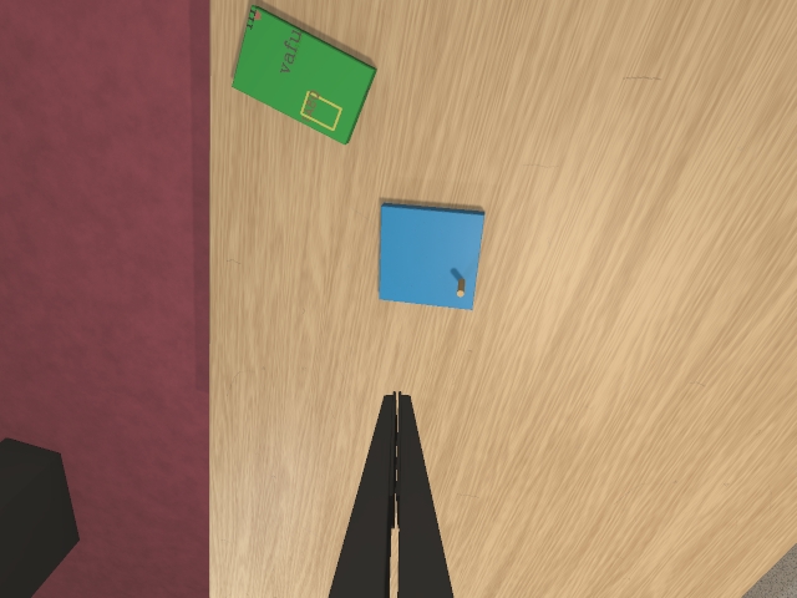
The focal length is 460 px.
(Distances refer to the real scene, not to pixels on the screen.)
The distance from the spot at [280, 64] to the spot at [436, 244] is 0.16 m.
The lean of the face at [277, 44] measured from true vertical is 90 degrees.
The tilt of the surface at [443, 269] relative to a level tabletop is 0 degrees.
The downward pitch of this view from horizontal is 61 degrees.
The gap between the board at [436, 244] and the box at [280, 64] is 0.05 m.
